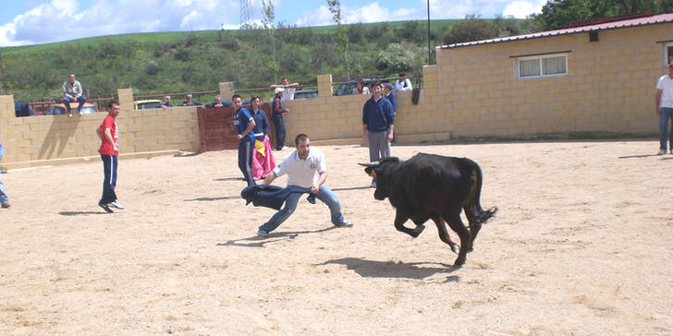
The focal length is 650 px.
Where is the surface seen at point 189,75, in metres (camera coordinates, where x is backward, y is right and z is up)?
(-50.41, -11.50, 7.24)

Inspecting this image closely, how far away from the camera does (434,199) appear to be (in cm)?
595

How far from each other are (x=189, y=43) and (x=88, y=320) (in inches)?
2353

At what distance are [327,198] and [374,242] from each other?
96cm

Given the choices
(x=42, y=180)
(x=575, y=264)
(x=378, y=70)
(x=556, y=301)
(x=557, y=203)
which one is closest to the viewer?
(x=556, y=301)

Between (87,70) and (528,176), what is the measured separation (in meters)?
50.5

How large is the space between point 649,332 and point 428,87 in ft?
48.3

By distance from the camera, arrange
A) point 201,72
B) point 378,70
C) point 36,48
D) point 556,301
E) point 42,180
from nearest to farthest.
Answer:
point 556,301 < point 42,180 < point 378,70 < point 201,72 < point 36,48

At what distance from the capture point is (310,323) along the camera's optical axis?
4797 mm

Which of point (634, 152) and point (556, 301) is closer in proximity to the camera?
point (556, 301)

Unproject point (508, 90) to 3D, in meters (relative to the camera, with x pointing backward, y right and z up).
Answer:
(-17.75, 4.73, 2.14)

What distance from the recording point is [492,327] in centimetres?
450

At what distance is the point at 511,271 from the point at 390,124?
217 inches

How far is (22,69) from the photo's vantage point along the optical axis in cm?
5444

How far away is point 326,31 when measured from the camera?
7638cm

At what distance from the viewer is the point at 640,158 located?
39.4ft

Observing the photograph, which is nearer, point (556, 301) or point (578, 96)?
point (556, 301)

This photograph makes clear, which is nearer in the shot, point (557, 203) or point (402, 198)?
point (402, 198)

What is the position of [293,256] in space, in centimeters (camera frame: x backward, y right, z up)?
(-686, -46, -94)

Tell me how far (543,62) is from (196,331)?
1497cm

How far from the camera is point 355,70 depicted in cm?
4191

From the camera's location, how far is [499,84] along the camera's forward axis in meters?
17.8

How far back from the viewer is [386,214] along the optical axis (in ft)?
29.3
